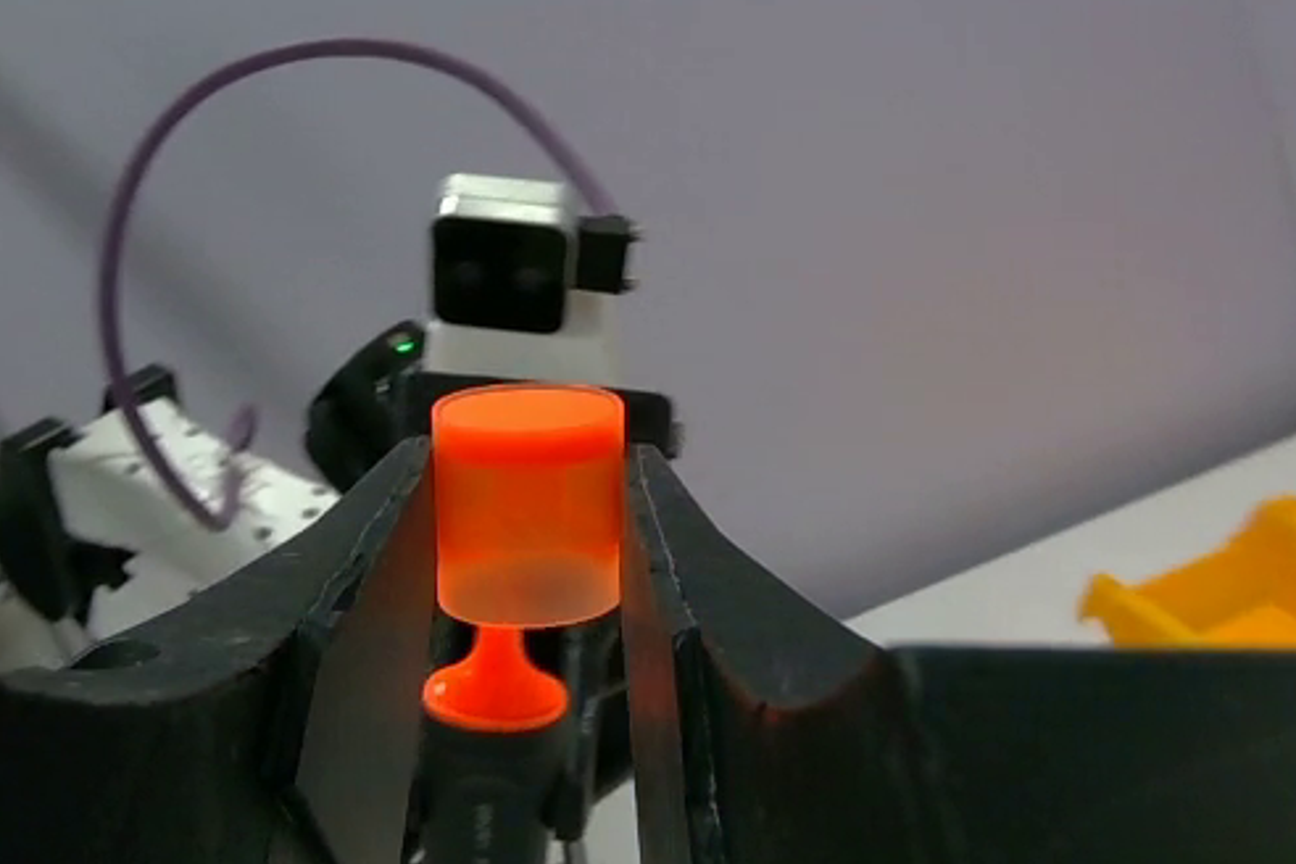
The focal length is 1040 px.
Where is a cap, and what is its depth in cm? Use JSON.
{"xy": [530, 459], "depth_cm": 13.4}
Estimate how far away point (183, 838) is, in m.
0.056
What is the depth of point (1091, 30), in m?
0.780
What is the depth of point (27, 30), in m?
0.704
